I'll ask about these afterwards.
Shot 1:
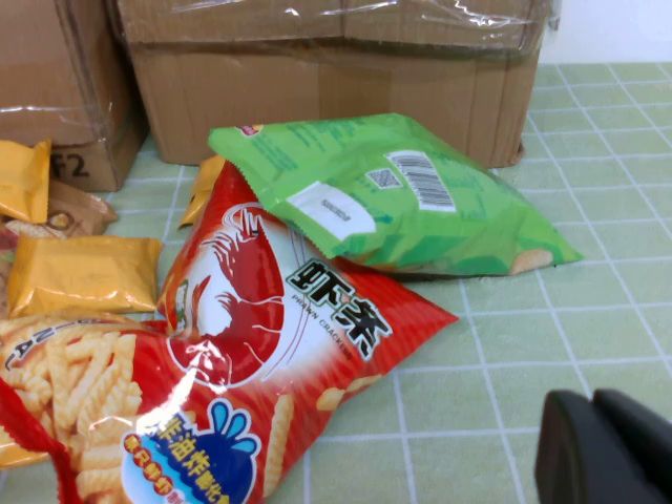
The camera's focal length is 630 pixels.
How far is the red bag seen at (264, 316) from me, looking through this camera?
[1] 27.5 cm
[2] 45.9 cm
1
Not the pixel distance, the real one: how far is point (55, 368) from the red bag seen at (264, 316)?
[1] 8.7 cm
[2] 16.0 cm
1
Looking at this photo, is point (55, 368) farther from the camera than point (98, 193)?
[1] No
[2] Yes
1
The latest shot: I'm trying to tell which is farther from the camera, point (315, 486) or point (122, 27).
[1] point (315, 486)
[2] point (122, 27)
2
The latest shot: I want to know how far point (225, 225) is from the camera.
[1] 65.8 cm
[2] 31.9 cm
2
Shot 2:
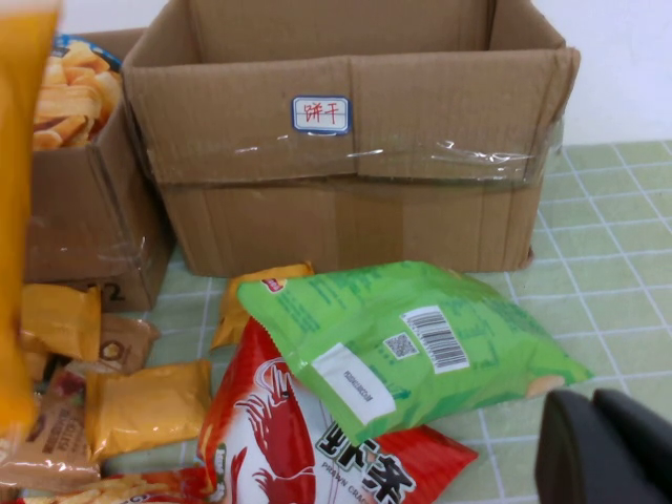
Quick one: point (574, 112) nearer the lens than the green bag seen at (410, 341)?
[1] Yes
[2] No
2
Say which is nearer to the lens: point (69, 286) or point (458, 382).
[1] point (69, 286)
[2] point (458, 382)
2
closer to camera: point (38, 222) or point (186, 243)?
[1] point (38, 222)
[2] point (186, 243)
1
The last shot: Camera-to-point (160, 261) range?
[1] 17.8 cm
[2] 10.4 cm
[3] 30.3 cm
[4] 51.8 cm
4
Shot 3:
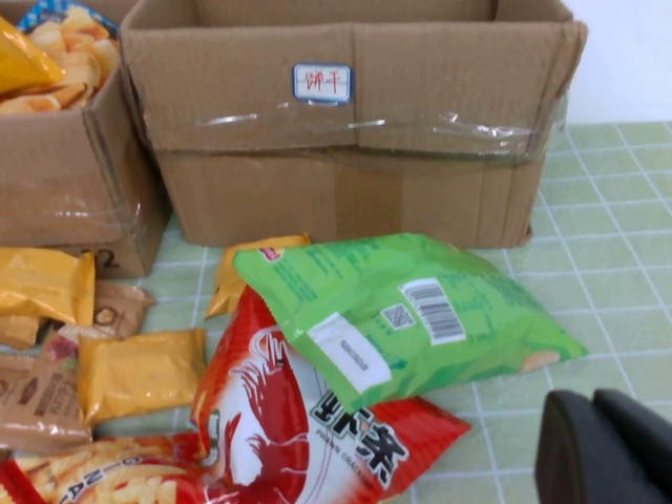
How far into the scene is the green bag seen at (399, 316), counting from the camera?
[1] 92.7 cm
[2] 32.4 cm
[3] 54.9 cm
2
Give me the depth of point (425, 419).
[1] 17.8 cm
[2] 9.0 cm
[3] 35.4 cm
3
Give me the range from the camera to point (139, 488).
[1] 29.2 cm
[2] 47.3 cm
1
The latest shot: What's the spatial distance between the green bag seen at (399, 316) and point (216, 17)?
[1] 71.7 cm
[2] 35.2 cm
2
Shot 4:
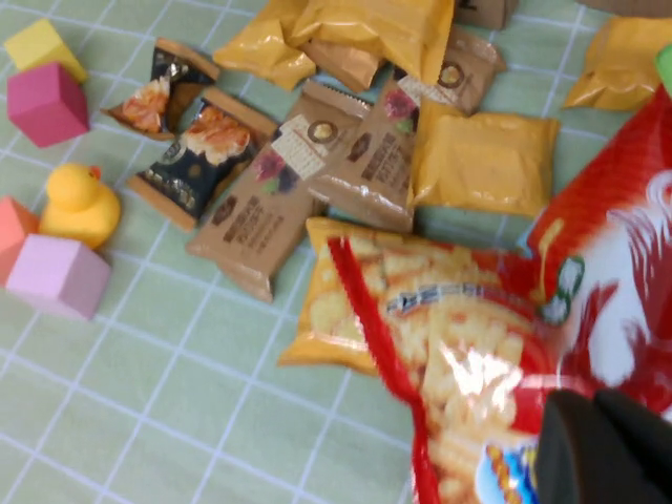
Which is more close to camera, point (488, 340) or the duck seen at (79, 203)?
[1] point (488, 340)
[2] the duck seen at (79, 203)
1
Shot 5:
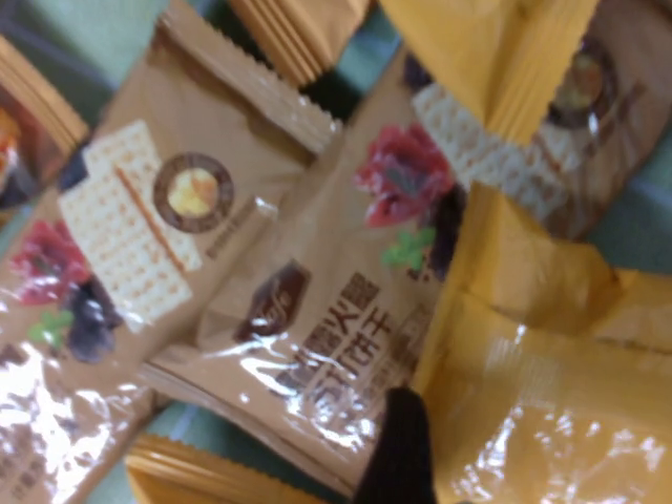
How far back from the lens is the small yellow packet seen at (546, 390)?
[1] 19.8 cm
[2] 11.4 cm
2
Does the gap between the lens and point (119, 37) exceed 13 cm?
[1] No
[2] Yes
2
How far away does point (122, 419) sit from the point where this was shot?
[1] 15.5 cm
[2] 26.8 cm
1
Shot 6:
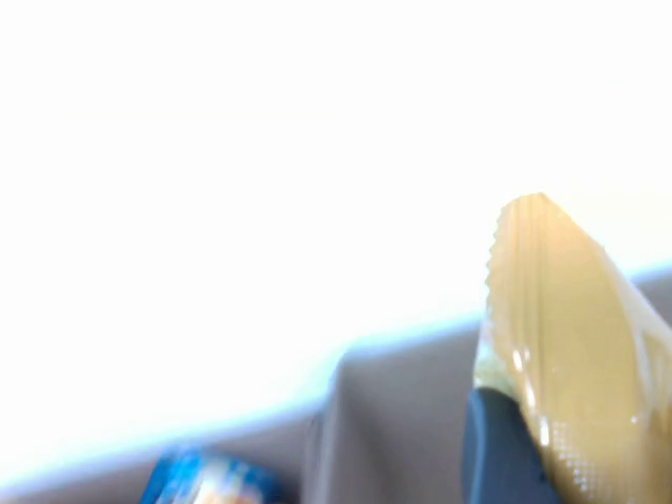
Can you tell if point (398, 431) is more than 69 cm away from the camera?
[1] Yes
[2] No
2
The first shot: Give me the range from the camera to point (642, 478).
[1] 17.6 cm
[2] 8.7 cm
2
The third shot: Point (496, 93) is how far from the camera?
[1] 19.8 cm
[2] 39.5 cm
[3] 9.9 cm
2
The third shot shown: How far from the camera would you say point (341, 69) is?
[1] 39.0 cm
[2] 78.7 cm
1
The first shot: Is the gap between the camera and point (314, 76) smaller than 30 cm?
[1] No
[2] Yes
1
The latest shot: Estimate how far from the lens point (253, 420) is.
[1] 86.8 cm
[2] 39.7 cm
2
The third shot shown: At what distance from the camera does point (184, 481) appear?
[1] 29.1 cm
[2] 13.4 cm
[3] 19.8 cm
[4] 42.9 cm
1
